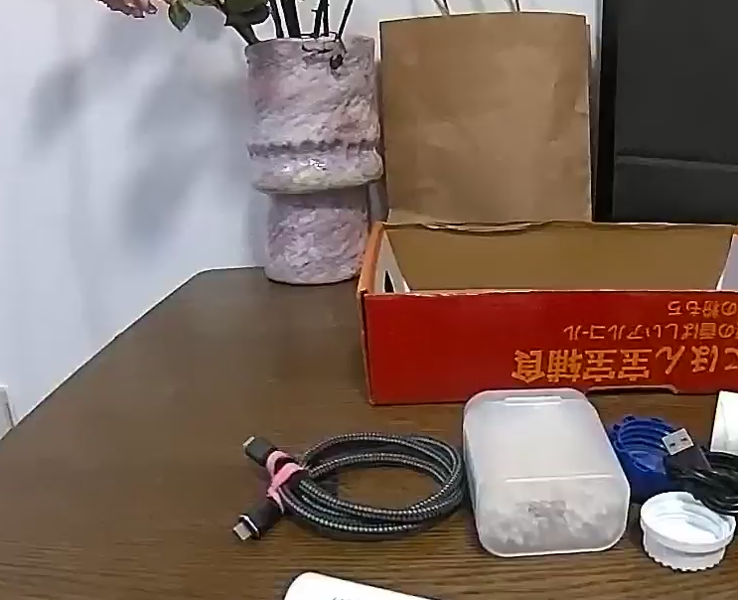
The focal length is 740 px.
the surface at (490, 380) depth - 43.2 cm.
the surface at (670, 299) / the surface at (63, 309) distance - 75.3 cm.
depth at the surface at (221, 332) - 60.5 cm.
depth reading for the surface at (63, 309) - 90.2 cm.
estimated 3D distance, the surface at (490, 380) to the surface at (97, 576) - 24.7 cm.
